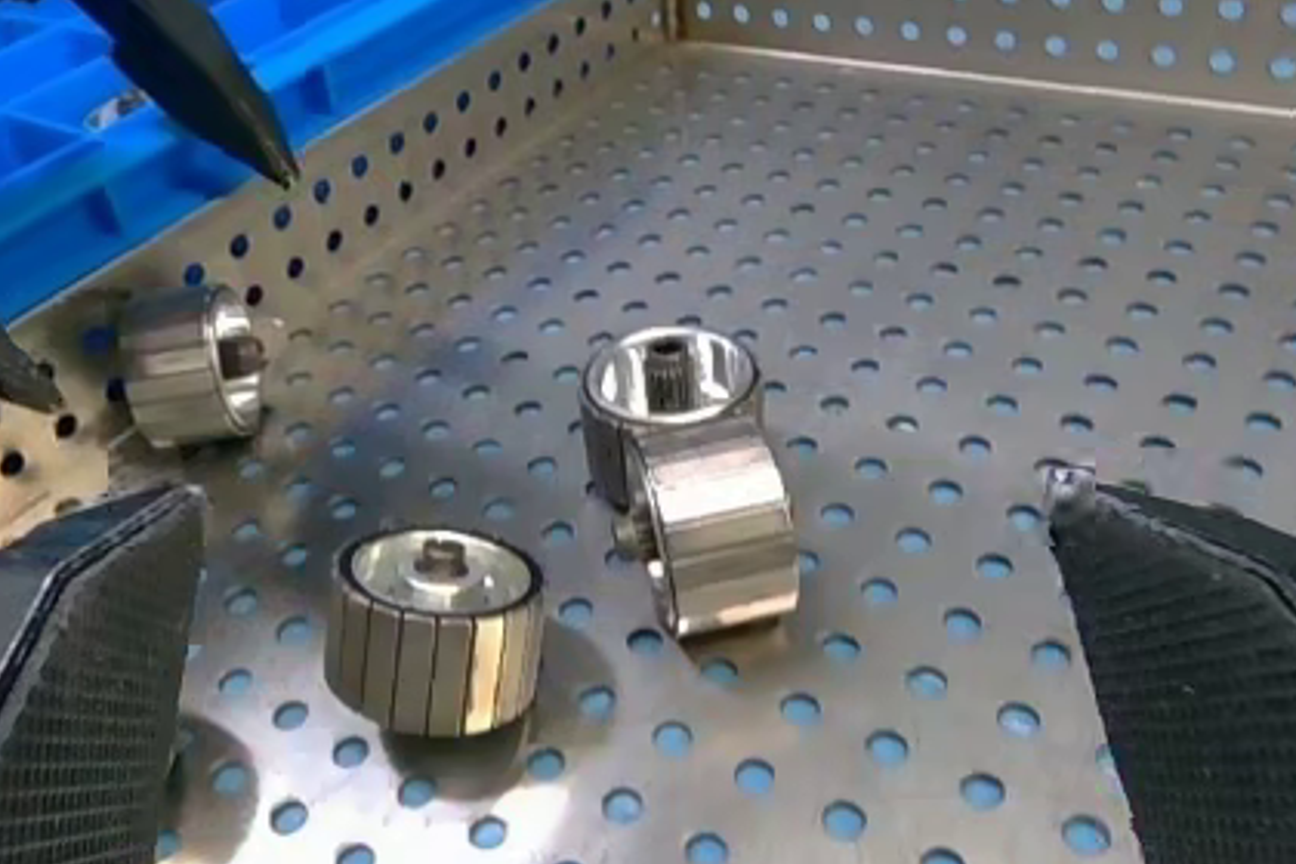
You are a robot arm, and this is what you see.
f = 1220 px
Question: To push the metal roller off the farther of the photo's left and right edges, which side of it do I poke, right or left?
Answer: left

Question: Does the metal roller lie within pixel columns width / 2 to width?
Answer: no

